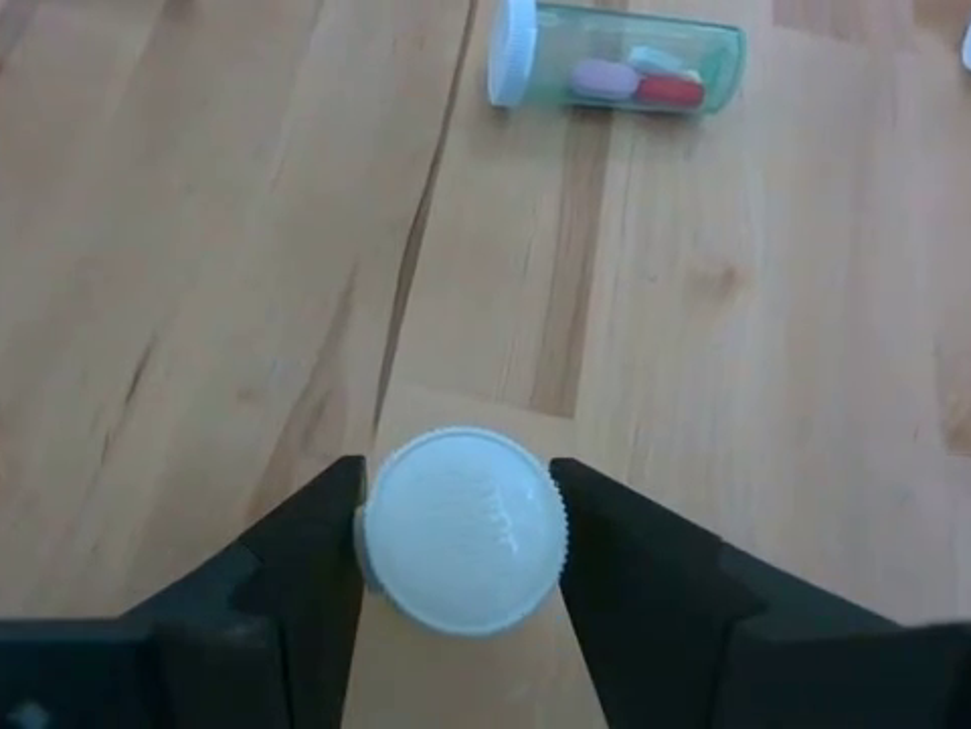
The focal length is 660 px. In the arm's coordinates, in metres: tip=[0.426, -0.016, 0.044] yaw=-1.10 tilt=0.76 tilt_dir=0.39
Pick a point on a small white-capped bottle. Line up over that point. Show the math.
Small white-capped bottle: at (464, 531)
Going straight down, the gripper lands at: (460, 484)
Offset right in the picture ≈ -0.004 m
Offset up in the picture ≈ -0.012 m
Picture right, in the arm's axes = (cos(yaw), sin(yaw)) = (cos(-1.10), sin(-1.10)) = (0.454, -0.891)
Picture up, in the arm's axes = (-sin(yaw), cos(yaw)) = (0.891, 0.454)
Move = offset right * picture right + offset up * picture up = -0.004 * (0.454, -0.891) + (-0.012) * (0.891, 0.454) = (-0.013, -0.002) m
Goal = tip + move = (0.426, -0.016) + (-0.013, -0.002) = (0.413, -0.018) m
Length of the move = sqrt((-0.013)^2 + (-0.002)^2) = 0.013 m
Already lined up (within 0.02 m)? 0.013 < 0.02, so yes
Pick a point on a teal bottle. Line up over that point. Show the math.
Teal bottle: at (618, 57)
Going straight down, the gripper lands at: (460, 484)
Offset right in the picture ≈ 0.049 m
Offset up in the picture ≈ 0.118 m
Picture right, in the arm's axes = (cos(yaw), sin(yaw)) = (cos(-1.10), sin(-1.10)) = (0.454, -0.891)
Picture up, in the arm's axes = (-sin(yaw), cos(yaw)) = (0.891, 0.454)
Move = offset right * picture right + offset up * picture up = 0.049 * (0.454, -0.891) + 0.118 * (0.891, 0.454) = (0.127, 0.010) m
Goal = tip + move = (0.426, -0.016) + (0.127, 0.010) = (0.553, -0.006) m
Length of the move = sqrt(0.127^2 + 0.010^2) = 0.127 m
Already lined up (within 0.02 m)? 0.127 >= 0.02, so no
